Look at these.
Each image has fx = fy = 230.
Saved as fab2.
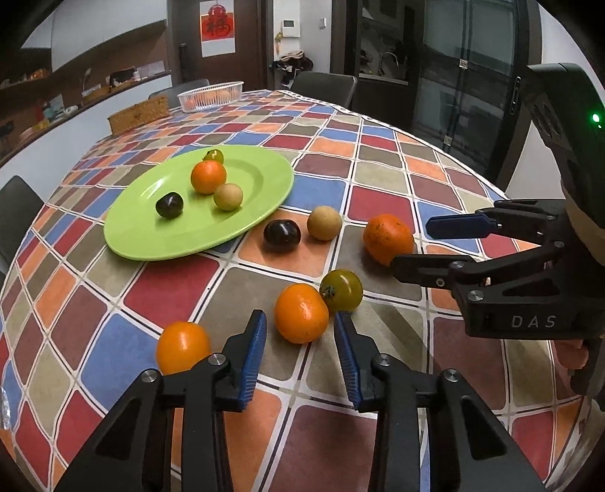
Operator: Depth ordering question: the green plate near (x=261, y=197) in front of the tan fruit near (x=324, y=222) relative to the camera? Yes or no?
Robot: No.
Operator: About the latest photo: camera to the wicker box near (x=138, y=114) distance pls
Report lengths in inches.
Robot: 23.5 inches.
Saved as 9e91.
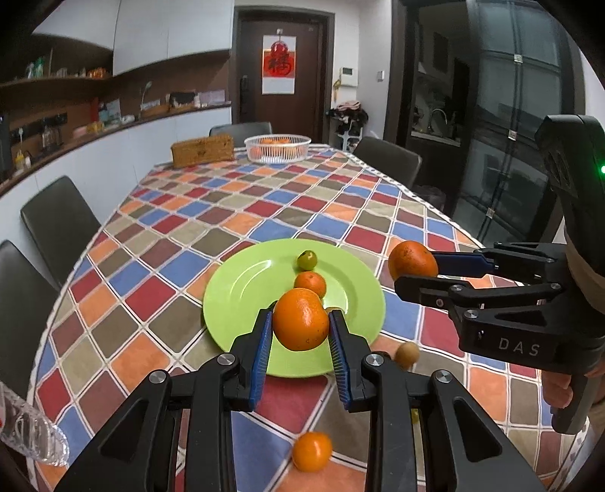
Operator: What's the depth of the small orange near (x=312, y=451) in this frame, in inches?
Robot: 5.2 inches.
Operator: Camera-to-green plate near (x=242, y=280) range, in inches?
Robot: 11.9 inches.
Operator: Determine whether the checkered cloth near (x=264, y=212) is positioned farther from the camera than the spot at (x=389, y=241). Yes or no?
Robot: Yes.
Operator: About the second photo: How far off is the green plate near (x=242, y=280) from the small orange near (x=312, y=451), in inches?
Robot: 8.8 inches.
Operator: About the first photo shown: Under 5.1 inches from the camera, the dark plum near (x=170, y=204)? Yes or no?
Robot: No.
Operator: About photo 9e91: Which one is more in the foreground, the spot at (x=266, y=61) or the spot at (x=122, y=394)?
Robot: The spot at (x=122, y=394).
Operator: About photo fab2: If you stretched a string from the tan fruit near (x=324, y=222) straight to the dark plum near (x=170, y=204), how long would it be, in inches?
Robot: 5.8 inches.
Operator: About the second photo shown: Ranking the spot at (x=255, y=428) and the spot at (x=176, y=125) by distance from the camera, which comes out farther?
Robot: The spot at (x=176, y=125).
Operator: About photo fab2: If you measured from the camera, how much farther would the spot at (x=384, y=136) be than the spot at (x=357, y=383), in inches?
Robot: 13.3 inches.
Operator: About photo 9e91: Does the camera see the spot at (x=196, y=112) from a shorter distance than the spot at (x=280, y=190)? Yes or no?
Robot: No.
